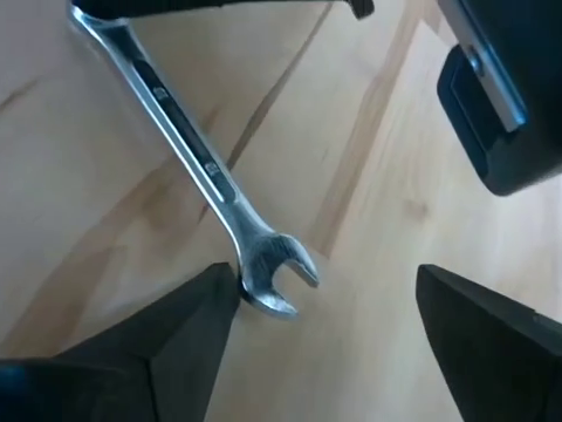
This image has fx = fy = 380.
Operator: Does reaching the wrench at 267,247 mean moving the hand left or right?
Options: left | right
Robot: left
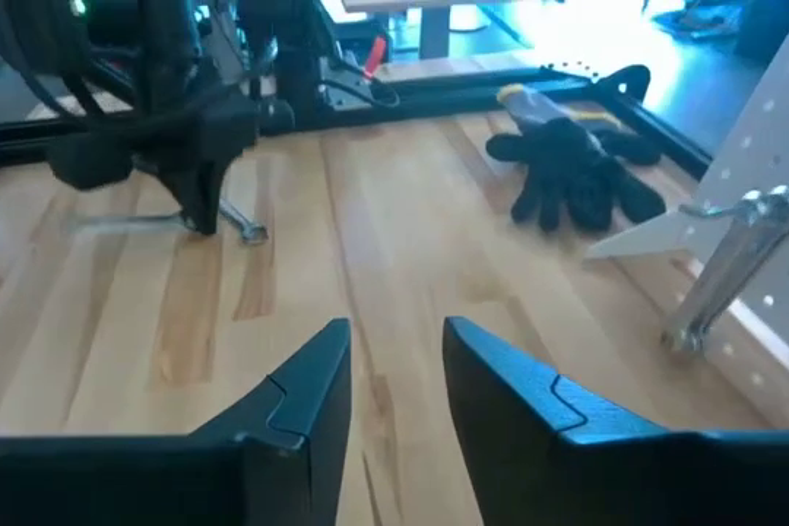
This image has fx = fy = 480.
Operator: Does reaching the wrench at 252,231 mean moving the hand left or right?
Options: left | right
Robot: left
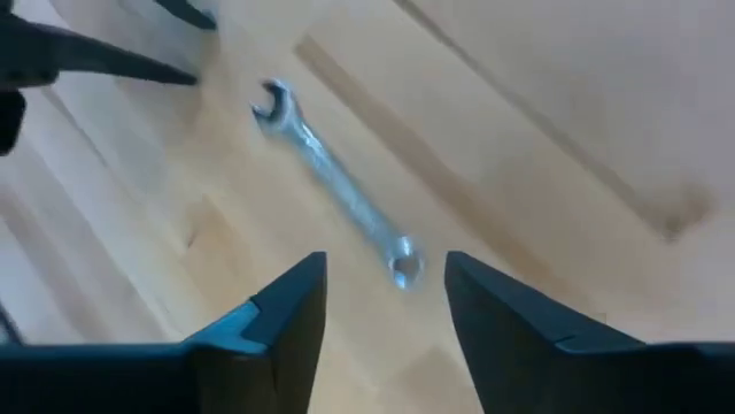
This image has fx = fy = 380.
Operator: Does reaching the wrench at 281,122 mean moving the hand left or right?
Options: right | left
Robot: left
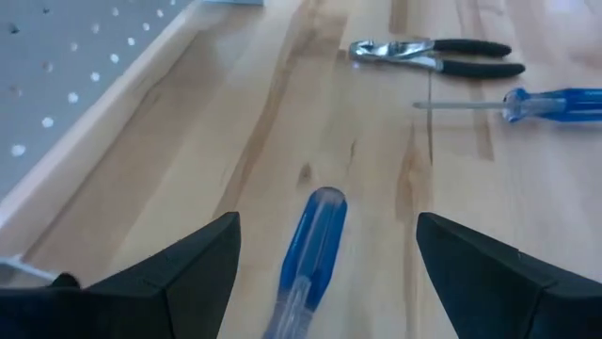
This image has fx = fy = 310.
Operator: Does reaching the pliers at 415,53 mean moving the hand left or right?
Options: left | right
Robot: right
